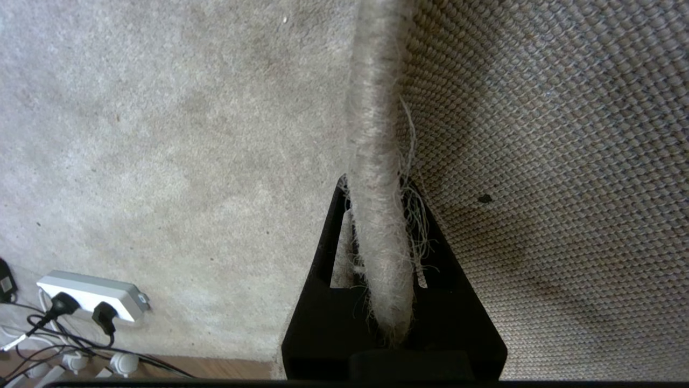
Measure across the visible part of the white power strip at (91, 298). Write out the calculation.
Physical size ≈ 6.0 cm
Edges: (88, 312), (97, 277)
Size in pixels = √((97 − 88)² + (312 − 277)²) = 36 px
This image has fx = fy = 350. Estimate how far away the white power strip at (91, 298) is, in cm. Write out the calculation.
Distance from the camera = focal length × physical size / size in pixels = 350 × 6.0 / 36 = 58.3 cm
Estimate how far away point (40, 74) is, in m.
0.34
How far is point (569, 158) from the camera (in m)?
0.18
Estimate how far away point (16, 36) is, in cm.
31.9
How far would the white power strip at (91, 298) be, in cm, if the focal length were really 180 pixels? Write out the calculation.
Distance from the camera = focal length × physical size / size in pixels = 180 × 6.0 / 36 = 30.0 cm
